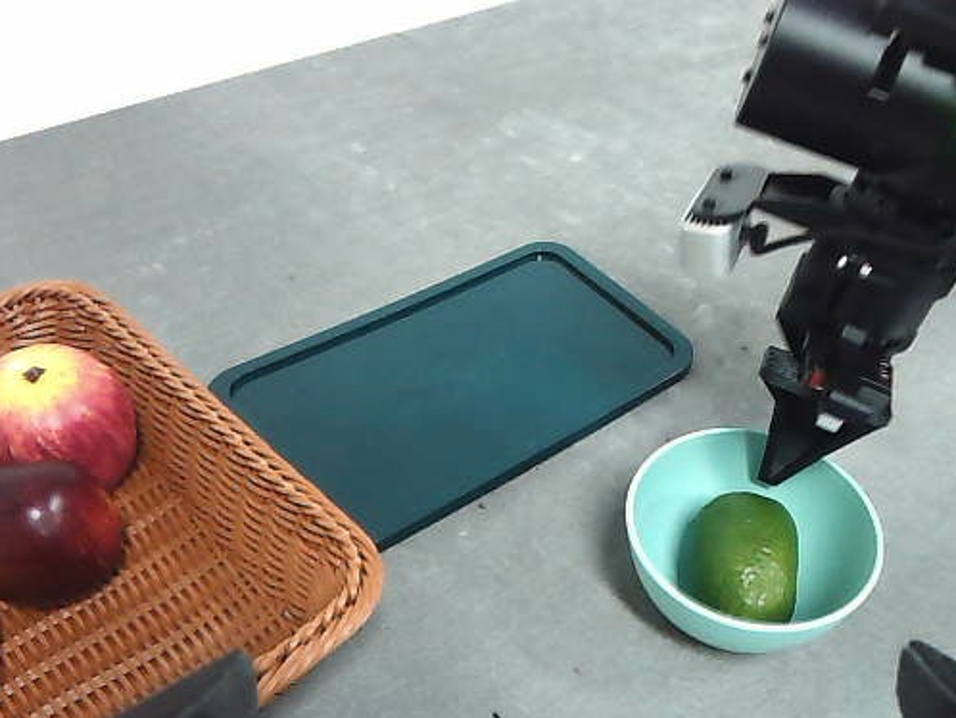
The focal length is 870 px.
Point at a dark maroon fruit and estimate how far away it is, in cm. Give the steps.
Pixel: (35, 532)
Opposite edges: (32, 463), (50, 605)
Size in pixels = √((50 - 32)² + (605 - 463)²) = 143 px
Physical size ≈ 6.5 cm
Depth = focal length × physical size / size in pixels = 870 × 6.5 / 143 = 39.5 cm
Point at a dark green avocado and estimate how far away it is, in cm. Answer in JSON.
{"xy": [743, 553], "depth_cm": 40.9}
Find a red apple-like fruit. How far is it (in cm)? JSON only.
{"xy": [54, 411], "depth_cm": 40.7}
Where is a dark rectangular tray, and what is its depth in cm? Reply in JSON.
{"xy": [455, 377], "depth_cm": 53.9}
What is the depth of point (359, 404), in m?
0.518
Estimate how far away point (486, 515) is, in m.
0.474
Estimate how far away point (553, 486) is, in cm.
49.0
